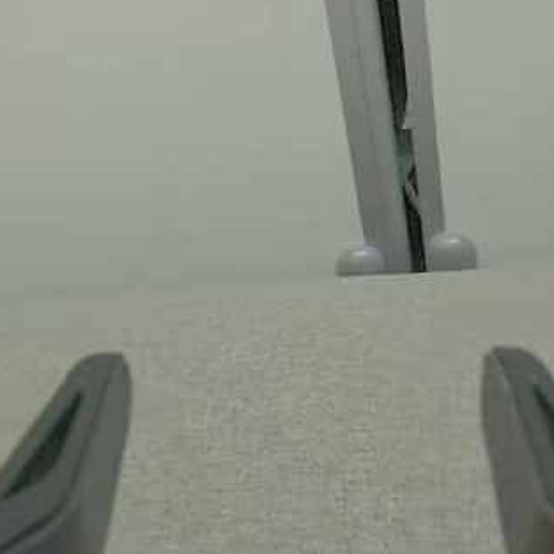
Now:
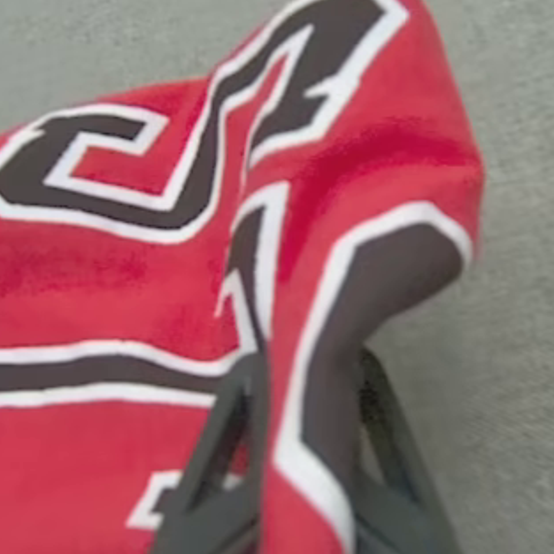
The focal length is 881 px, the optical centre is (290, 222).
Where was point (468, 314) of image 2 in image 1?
out of view
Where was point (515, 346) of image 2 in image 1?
out of view
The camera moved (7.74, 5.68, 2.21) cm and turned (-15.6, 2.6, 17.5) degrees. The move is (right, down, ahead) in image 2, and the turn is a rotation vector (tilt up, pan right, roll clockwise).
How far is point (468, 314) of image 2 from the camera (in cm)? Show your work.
Same point in image 1: out of view, so can't triangulate
Depth ≈ 14.8 cm
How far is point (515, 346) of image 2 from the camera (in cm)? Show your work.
Same point in image 1: out of view, so can't triangulate
Depth ≈ 14.1 cm
